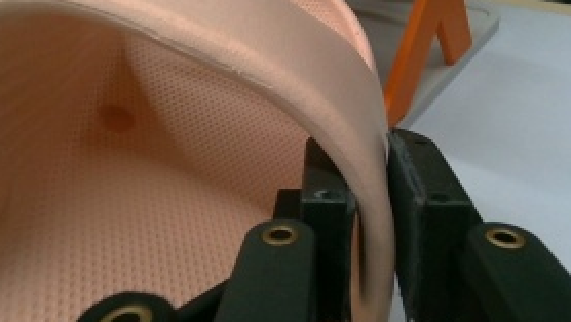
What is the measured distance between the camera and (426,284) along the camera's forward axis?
0.244ft

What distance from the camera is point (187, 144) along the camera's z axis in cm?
16.9

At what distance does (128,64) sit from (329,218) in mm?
118

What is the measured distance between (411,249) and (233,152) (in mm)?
101

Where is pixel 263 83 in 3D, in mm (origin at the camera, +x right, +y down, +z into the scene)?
(-4, -13, 76)

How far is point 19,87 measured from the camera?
0.380 ft

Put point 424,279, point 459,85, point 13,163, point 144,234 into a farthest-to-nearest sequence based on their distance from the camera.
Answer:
point 459,85
point 144,234
point 13,163
point 424,279

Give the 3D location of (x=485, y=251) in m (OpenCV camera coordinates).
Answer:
(0.029, 0.013, 0.063)

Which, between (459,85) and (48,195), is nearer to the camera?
(48,195)

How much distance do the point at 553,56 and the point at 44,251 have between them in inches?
14.40

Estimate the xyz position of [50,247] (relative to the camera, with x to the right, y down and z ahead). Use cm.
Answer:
(-6.6, 2.4, 13.4)

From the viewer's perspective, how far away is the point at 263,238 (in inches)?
2.75

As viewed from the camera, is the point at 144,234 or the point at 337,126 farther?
the point at 144,234

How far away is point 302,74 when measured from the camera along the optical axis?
7.9 centimetres

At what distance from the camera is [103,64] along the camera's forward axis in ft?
0.516

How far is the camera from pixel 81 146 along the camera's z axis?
16.3 centimetres

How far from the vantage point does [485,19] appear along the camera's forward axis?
1.229ft

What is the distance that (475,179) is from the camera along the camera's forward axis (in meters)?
0.246

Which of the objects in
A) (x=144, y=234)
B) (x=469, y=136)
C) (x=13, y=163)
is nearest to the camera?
(x=13, y=163)

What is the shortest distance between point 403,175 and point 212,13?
4.6 cm

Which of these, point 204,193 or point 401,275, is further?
point 204,193

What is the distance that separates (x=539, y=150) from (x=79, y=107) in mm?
245

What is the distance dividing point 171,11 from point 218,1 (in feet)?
0.039
